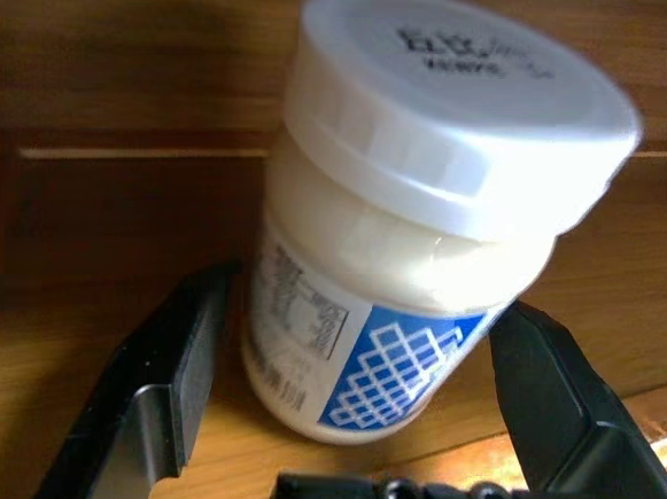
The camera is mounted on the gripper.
i need the depth for the surface at <468, 93>
It's 6.2 cm away.
How far off is the surface at <551, 341> from whoever took this picture?
8.4 cm or so.
Is the surface at <433, 220> more remote from the camera than the surface at <288, 334>? (Y/N)
N.
Does the surface at <385, 192> sit beyond the 7.7 cm mark from the camera? (Y/N)
N.
please estimate depth for the surface at <514, 83>
The depth is 6.8 cm.
